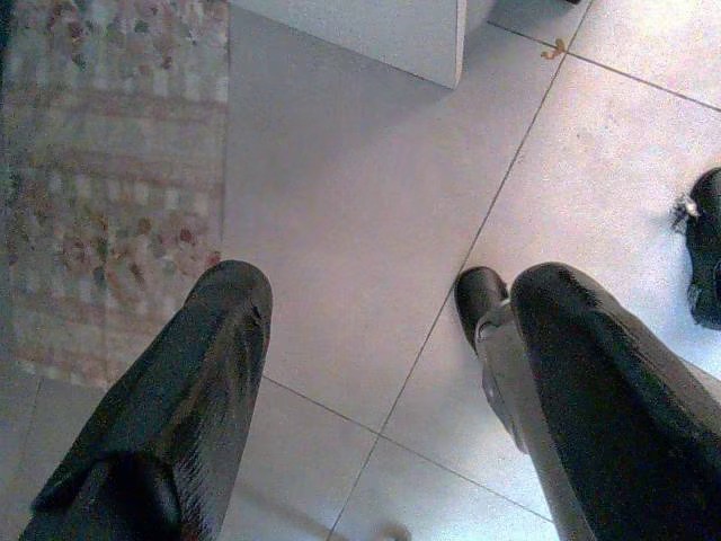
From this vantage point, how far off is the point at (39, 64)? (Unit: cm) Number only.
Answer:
67.1
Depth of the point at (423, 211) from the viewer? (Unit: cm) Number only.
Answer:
59.9
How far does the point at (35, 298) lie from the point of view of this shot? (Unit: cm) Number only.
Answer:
74.5
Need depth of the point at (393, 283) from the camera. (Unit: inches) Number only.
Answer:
24.5
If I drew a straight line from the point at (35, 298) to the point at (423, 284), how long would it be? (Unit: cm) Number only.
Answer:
63.6
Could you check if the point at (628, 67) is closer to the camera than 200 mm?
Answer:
Nope
